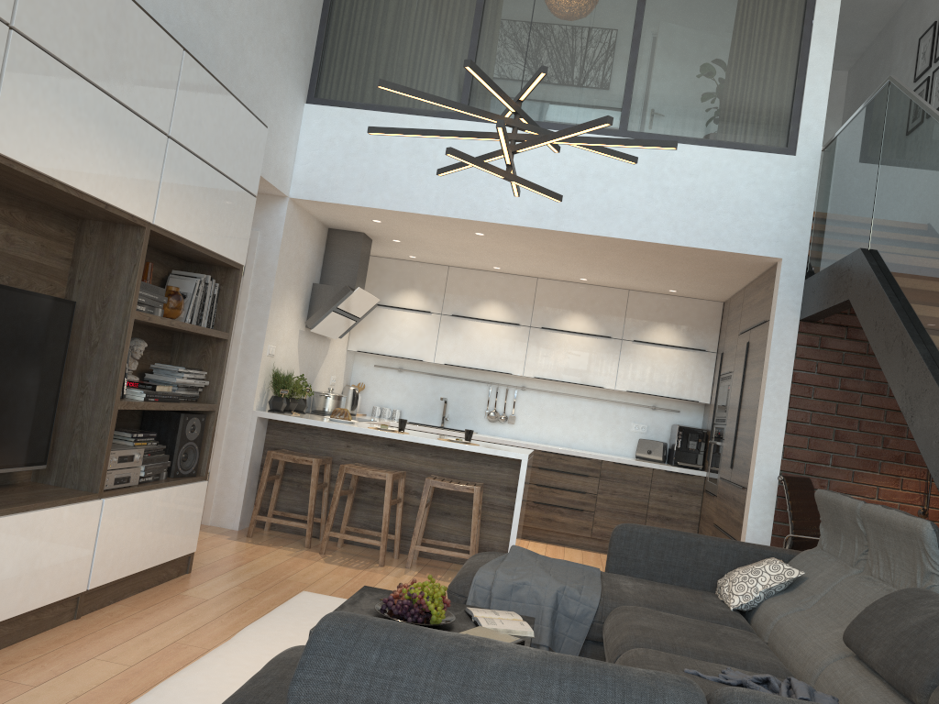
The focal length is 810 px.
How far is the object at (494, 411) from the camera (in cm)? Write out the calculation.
Endpoints: (498, 386), (498, 421)
True span ≈ 34.7 cm
Apparent span = 421 - 386 = 35 px
Depth = focal length · true span / apparent span = 810 · 34.7 / 35 = 803.1 cm
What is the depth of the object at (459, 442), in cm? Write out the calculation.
Endpoints: (438, 437), (479, 444)
True span ≈ 29.6 cm
Apparent span = √((479 - 438)² + (444 - 437)²) = 42 px
Depth = focal length · true span / apparent span = 810 · 29.6 / 42 = 570.9 cm
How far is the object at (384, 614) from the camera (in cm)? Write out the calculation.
Endpoints: (374, 608), (454, 621)
True span ≈ 29.0 cm
Apparent span = √((454 - 374)² + (621 - 608)²) = 81 px
Depth = focal length · true span / apparent span = 810 · 29.0 / 81 = 290.0 cm
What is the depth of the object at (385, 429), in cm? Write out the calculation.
Endpoints: (367, 427), (397, 430)
True span ≈ 21.5 cm
Apparent span = √((397 - 367)² + (430 - 427)²) = 30 px
Depth = focal length · true span / apparent span = 810 · 21.5 / 30 = 580.5 cm
